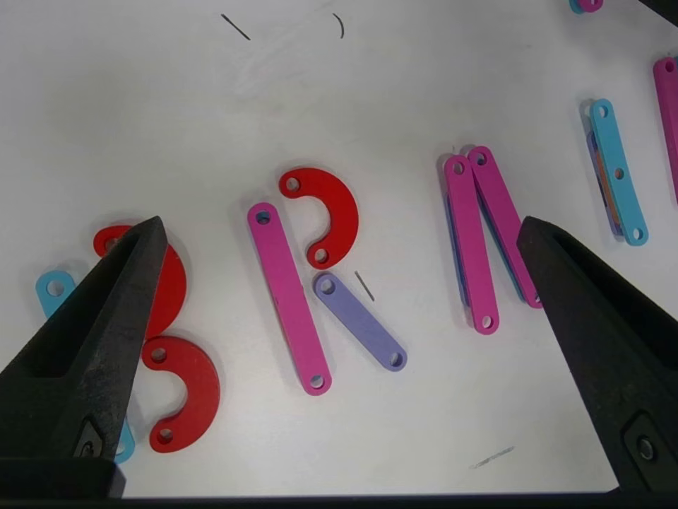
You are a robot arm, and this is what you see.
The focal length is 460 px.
Question: Now determine: the point at (460, 44) or the point at (188, 294), which is farther from the camera?
Answer: point at (460, 44)

Question: nearer the camera? the point at (342, 359) or the point at (621, 227)
Answer: point at (342, 359)

Question: How far away does the point at (235, 189) sit from the point where this was shot in inches?
Answer: 11.5

Question: What's the 3D distance the point at (235, 189) to the point at (188, 294) in inches?
Answer: 2.9

Question: Say how far the point at (342, 359) is from the point at (546, 169). Measure in inches.
Answer: 8.5

